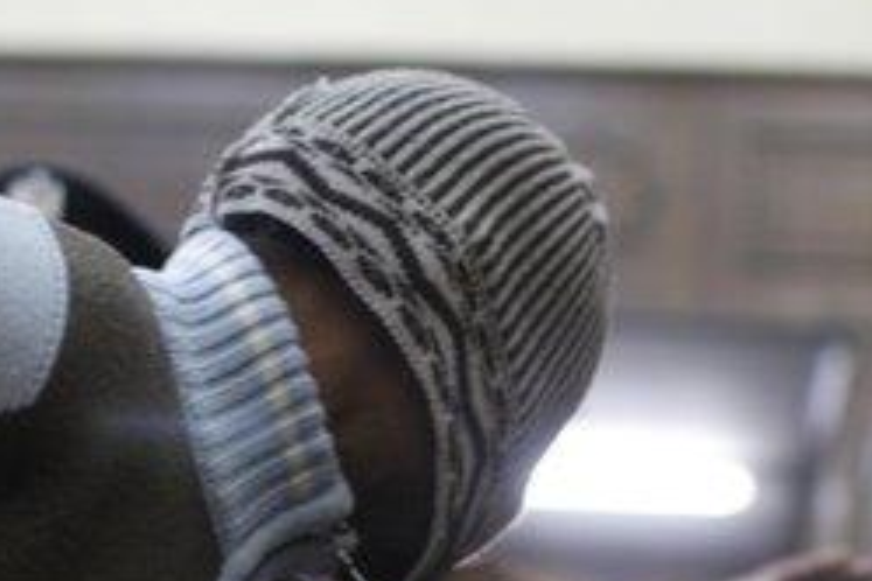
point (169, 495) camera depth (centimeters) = 139.1
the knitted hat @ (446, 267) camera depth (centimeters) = 143.5
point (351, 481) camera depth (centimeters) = 146.1
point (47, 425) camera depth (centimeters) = 134.9
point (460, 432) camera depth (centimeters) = 145.7
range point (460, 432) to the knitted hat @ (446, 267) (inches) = 3.1
